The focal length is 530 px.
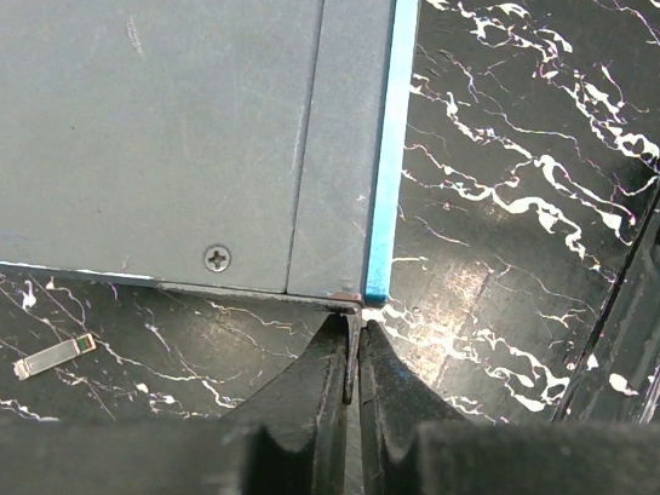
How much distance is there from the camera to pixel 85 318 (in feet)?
1.341

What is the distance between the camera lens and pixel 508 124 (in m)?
0.460

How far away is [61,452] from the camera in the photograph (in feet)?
0.108

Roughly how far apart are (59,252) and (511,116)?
0.431 metres

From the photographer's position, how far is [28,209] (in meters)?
0.108

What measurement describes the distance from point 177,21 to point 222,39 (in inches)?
0.41

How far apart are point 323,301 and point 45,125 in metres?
0.068

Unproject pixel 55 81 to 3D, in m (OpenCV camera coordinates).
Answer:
(-0.057, -0.034, 0.112)

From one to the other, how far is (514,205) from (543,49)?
15.2 cm

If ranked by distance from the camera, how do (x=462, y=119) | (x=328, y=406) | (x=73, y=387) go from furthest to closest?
(x=462, y=119) > (x=73, y=387) > (x=328, y=406)

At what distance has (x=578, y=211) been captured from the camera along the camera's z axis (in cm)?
45.2

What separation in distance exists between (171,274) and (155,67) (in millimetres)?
43

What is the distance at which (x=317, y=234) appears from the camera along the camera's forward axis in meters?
0.104

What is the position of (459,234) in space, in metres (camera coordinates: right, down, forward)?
(0.111, -0.011, 0.441)

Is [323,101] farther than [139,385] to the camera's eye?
No

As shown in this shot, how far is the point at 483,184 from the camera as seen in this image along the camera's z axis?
0.449 meters

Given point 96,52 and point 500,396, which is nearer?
point 96,52

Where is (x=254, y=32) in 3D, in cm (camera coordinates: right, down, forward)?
(-1.5, -4.5, 11.1)

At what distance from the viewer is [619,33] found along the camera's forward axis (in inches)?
18.99

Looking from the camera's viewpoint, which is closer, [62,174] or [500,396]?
[62,174]

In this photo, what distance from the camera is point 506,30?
0.473m

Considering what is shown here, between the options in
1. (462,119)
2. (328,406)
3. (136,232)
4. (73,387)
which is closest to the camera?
(328,406)

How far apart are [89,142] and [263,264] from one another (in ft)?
0.144
